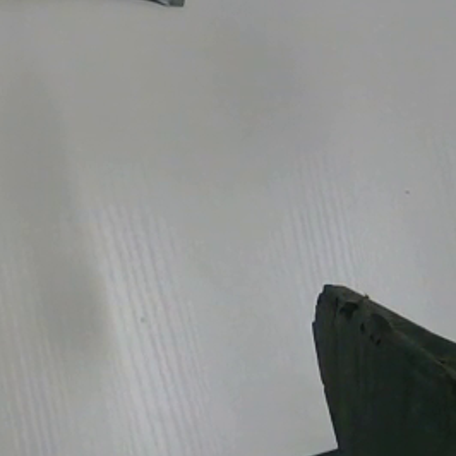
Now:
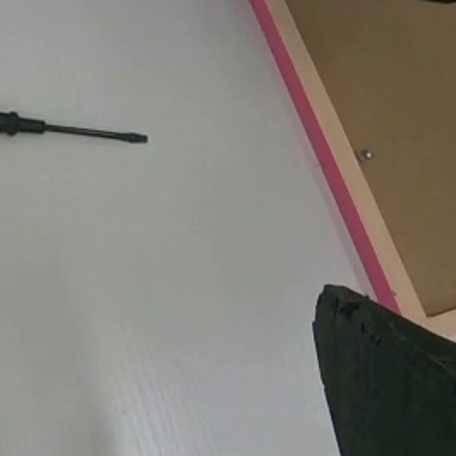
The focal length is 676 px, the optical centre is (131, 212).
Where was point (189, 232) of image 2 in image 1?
[225, 118]
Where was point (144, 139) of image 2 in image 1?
[181, 2]
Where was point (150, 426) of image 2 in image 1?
[170, 333]
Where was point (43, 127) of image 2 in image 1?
out of view
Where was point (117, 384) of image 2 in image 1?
[136, 288]
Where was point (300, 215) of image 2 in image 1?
[352, 104]
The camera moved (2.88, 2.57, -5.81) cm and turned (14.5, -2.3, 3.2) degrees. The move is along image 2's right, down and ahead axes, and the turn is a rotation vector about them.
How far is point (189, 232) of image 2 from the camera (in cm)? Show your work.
Match in image 1: (225, 118)
Lens distortion: small
With the camera's turn undone = (225, 118) rotated by (-14.5, 2.3, -3.2) degrees = (252, 284)
Shift in x = 252 - 189 = 63 px
Pixels from centre = 252 - 131 = 121 px
Depth = (focal length × move right - pixels from centre × move ahead) / shift = (676 × 2.88 - 121 × (-5.81)) / 63 = (1946.88 - (-703.01)) / 63 = 2649.89 / 63 = 42.1 cm
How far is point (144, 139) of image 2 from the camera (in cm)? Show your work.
Match in image 1: (181, 2)
Lens distortion: small
With the camera's turn undone = (181, 2) rotated by (-14.5, 2.3, -3.2) degrees = (199, 176)
Shift in x = 199 - 144 = 55 px
Pixels from centre = 199 - 131 = 68 px
Depth = (focal length × move right - pixels from centre × move ahead) / shift = (676 × 2.88 - 68 × (-5.81)) / 55 = (1946.88 - (-395.08)) / 55 = 2341.96 / 55 = 42.6 cm
